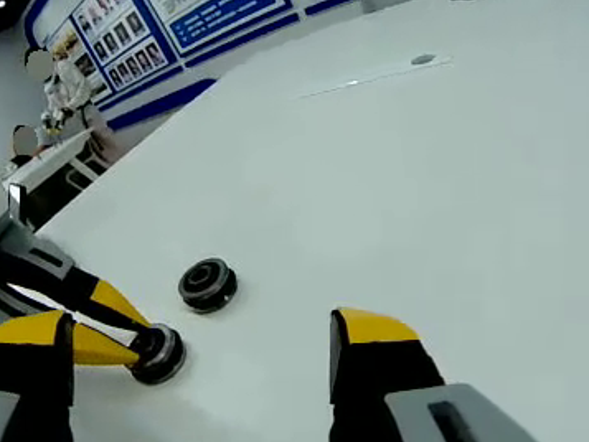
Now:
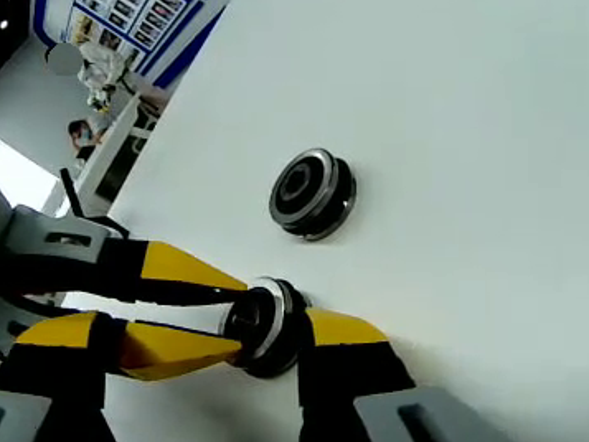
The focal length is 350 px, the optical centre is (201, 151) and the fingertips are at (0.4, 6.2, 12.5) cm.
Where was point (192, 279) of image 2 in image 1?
[120, 310]
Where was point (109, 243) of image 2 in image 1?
[73, 270]
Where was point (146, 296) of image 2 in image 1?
[85, 310]
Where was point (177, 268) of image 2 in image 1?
[113, 301]
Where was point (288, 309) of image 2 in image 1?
[170, 347]
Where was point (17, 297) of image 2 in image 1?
[2, 283]
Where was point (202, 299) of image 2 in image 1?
[121, 324]
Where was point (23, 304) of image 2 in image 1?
[6, 288]
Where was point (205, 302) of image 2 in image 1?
[122, 327]
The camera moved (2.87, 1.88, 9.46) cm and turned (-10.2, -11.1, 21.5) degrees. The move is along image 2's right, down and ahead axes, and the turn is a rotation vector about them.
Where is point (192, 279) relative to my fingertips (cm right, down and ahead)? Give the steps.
Match in image 1: (120, 310)
Lens distortion: large, but it mostly cancels out here
Without the rotation = (120, 310) rotated by (10.2, 11.1, -21.5) degrees = (238, 244)
Shift in x = 238 - 192 = 46 px
Pixels from centre = 238 - 201 = 37 px
Depth = (focal length × move right - pixels from centre × move ahead) / shift = (350 × 2.87 - 37 × 9.46) / 46 = (1004.5 - 350.02) / 46 = 654.48 / 46 = 14.2 cm
Right of the camera ≈ -0.4 cm
Down from the camera ≈ 5.4 cm
From the fingertips = (right, down, depth) - fingertips = (-0.4, 5.4, 14.2) - (0.4, 6.2, 12.5) = (-0.8, -0.8, 1.7) cm
Between the fingers? no
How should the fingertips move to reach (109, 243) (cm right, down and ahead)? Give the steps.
Match in image 1: (73, 270)
Lens distortion: large, but it mostly cancels out here
Without the rotation = (73, 270) rotated by (10.2, 11.1, -21.5) degrees = (185, 225)
Shift in x = 185 - 109 = 76 px
Pixels from centre = 185 - 201 = -16 px
Depth = (focal length × move right - pixels from centre × move ahead) / shift = (350 × 2.87 - (-16) × 9.46) / 76 = (1004.5 - (-151.36)) / 76 = 1155.86 / 76 = 15.2 cm
Right of the camera ≈ -4.2 cm
Down from the camera ≈ 4.2 cm
From the fingertips = (right, down, depth) - fingertips = (-4.2, 4.2, 15.2) - (0.4, 6.2, 12.5) = (-4.6, -2.0, 2.7) cm
Between the fingers? no
